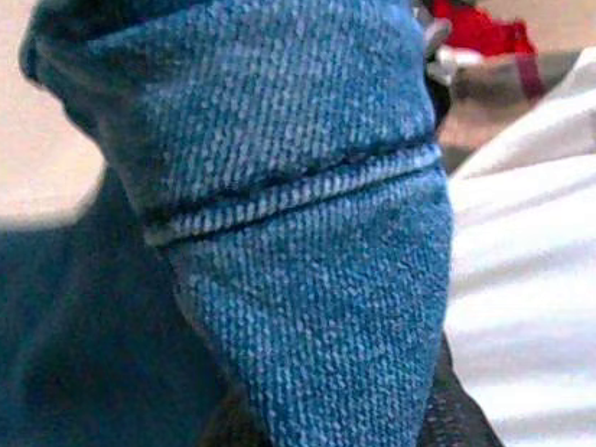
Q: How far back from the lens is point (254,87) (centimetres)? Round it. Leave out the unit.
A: 6
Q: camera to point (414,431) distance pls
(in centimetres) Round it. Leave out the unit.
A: 6
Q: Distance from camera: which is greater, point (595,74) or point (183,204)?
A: point (595,74)
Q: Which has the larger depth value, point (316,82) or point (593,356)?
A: point (593,356)
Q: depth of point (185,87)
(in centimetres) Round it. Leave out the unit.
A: 6
